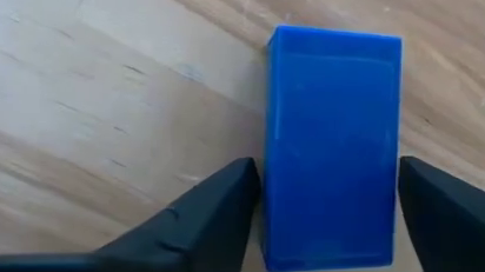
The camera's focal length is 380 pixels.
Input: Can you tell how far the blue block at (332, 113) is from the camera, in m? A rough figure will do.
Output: 0.09
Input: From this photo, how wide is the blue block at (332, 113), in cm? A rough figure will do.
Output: 3
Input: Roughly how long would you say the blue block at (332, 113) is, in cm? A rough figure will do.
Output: 5
